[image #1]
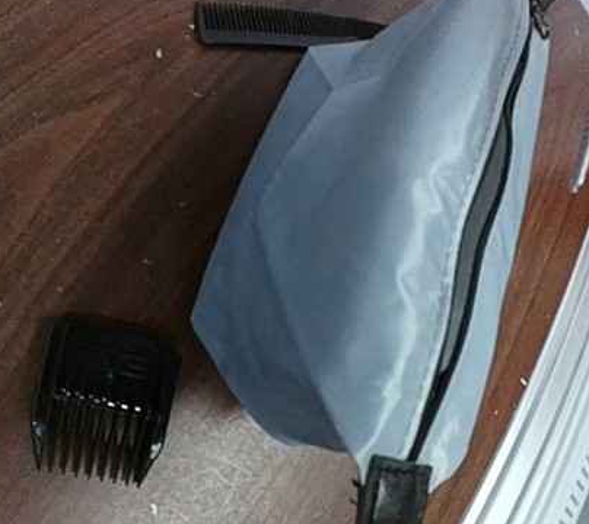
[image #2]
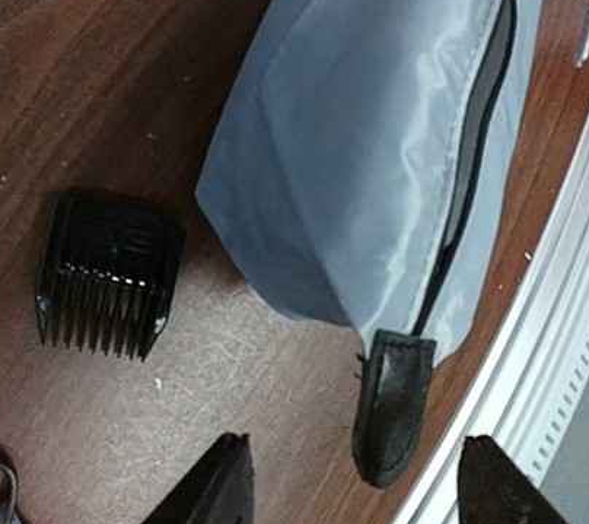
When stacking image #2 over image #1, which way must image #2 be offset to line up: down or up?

down

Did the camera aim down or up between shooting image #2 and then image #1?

up

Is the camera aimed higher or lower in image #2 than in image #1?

lower

